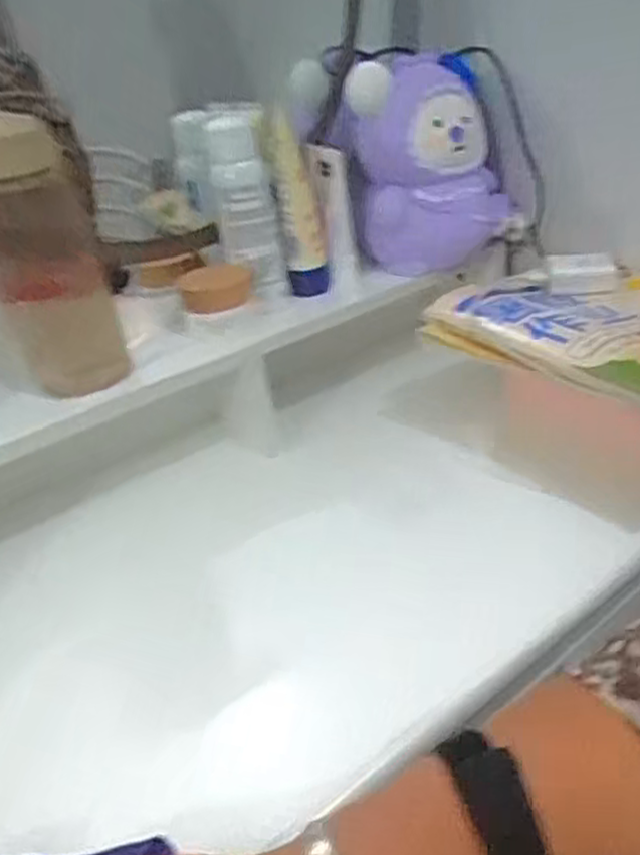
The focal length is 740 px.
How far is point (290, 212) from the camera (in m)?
0.592
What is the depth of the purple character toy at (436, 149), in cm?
64.7
